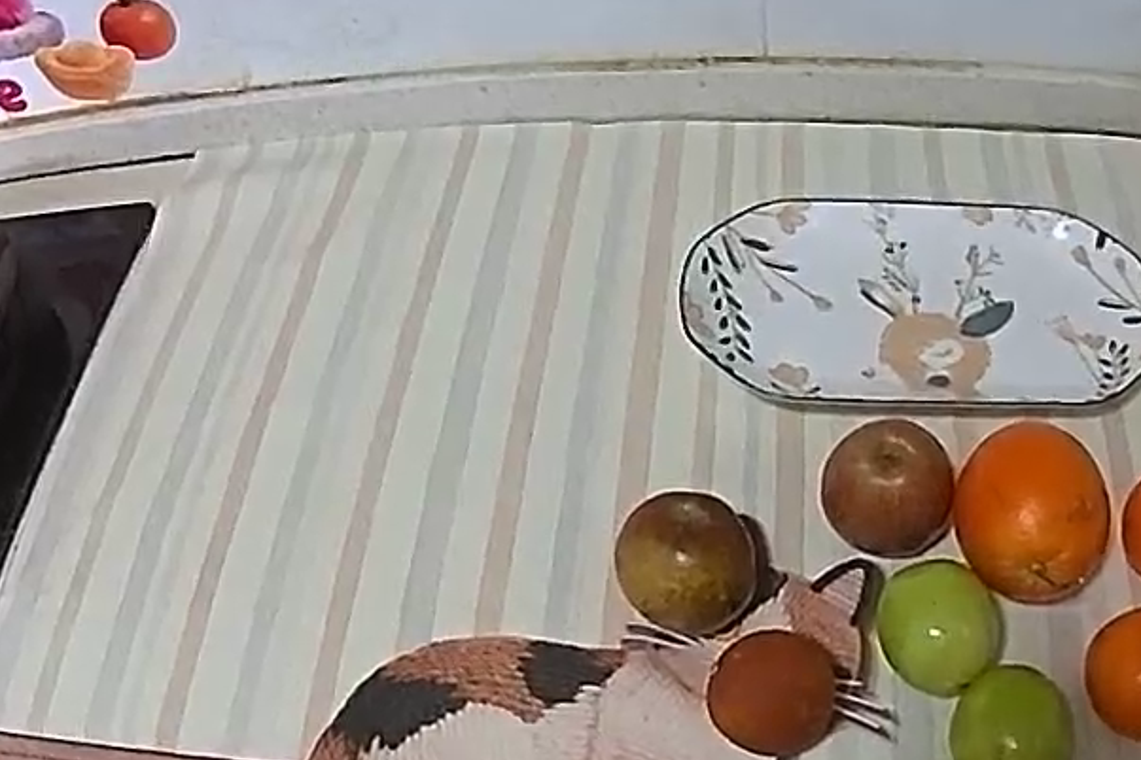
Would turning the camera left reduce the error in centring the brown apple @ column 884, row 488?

no

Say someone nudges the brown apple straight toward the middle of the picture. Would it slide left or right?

left

